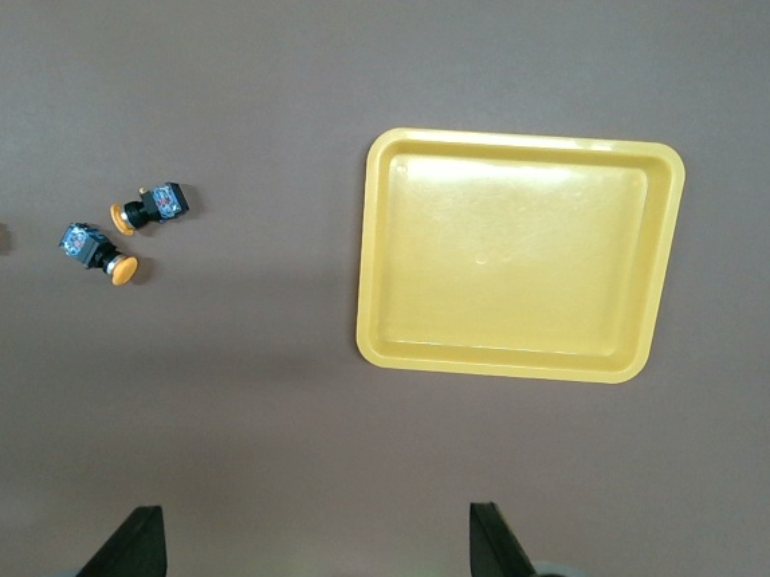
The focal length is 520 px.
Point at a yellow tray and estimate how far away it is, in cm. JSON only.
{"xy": [519, 255], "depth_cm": 59.2}
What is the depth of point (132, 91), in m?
0.57
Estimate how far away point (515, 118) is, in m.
0.56
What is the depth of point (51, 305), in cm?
63.5
